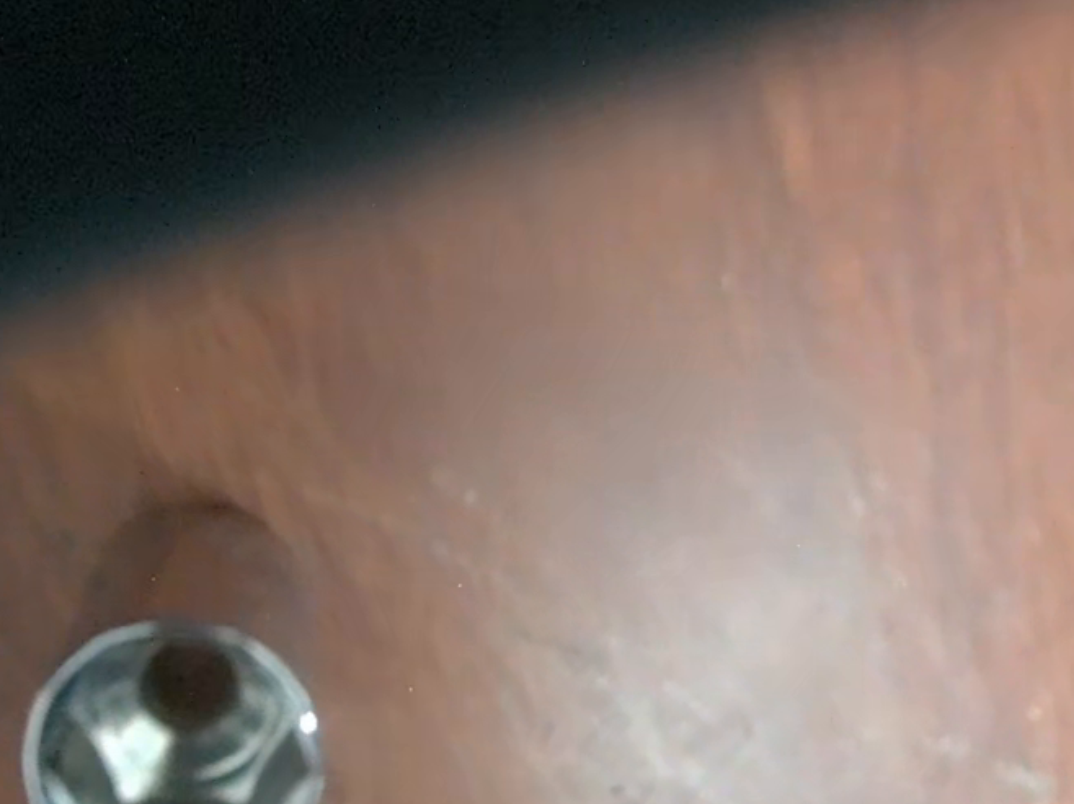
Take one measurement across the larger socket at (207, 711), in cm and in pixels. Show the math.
True size ≈ 1.7 cm
Edges: (72, 649), (323, 764)
Size in the image = √((323 − 72)² + (764 − 649)²) = 276 px
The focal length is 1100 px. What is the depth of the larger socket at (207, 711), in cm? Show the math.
Distance from the camera = focal length × true size / size in the image = 1100 × 1.7 / 276 = 6.8 cm
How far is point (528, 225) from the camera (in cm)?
7.6
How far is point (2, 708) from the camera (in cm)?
8.4
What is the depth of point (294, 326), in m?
0.077
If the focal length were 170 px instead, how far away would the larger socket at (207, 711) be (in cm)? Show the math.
Distance from the camera = focal length × true size / size in the image = 170 × 1.7 / 276 = 1.0 cm
